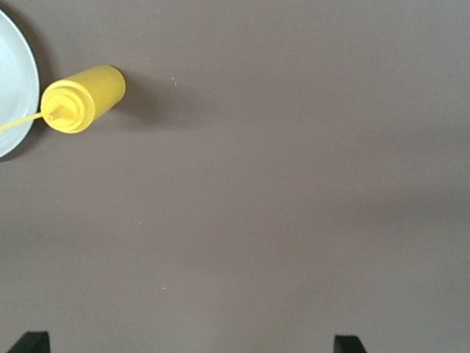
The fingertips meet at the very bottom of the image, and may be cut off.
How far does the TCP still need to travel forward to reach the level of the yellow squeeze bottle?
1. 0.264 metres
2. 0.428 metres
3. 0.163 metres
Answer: 1
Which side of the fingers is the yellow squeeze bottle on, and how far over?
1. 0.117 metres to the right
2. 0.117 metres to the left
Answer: 2
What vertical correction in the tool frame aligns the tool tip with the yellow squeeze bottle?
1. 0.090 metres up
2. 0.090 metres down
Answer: 1
